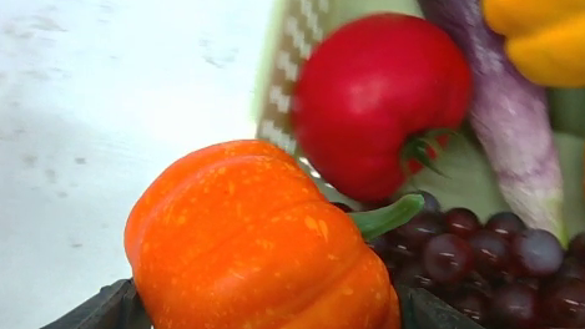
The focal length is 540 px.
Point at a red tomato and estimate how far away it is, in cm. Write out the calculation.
Pixel: (384, 75)
Edges: (312, 164), (443, 32)
Span in the image = sqrt((443 - 312)^2 + (164 - 32)^2) = 186 px
Actual span: about 7.5 cm
Depth = focal length * actual span / span in the image = 540 * 7.5 / 186 = 21.8 cm
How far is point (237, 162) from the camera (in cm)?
13.4
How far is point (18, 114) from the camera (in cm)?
32.8
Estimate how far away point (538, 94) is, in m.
0.239
